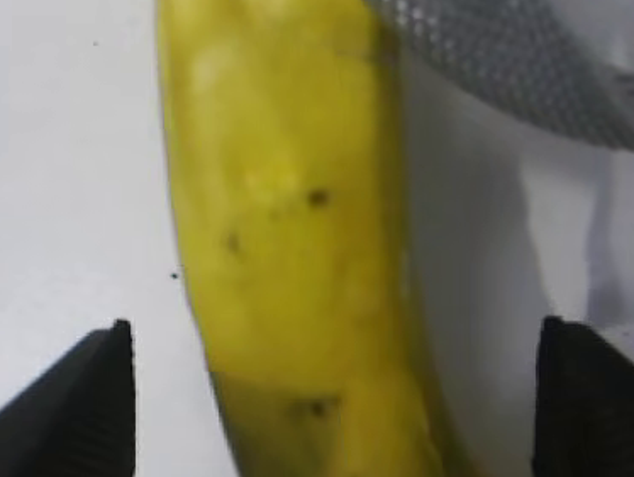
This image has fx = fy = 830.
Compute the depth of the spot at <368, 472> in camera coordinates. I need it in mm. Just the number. 111
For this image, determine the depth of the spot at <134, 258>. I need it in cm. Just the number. 15.8
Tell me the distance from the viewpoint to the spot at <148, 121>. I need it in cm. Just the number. 15.0
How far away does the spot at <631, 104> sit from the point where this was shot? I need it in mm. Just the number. 107
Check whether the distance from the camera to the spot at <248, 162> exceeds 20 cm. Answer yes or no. No.
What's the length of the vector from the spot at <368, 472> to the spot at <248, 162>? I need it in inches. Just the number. 1.7
